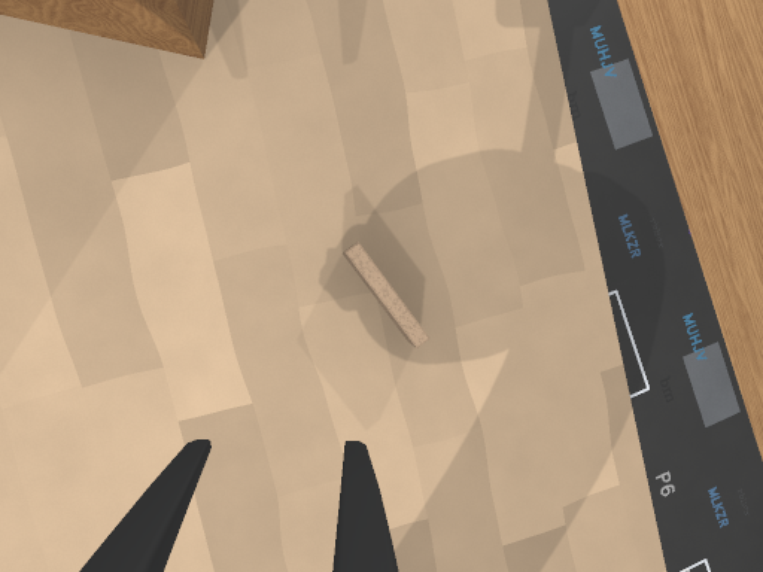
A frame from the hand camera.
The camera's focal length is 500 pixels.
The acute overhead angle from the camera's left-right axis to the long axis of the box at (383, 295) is 53°.
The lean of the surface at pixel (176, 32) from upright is 0°.
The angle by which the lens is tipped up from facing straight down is 8°.
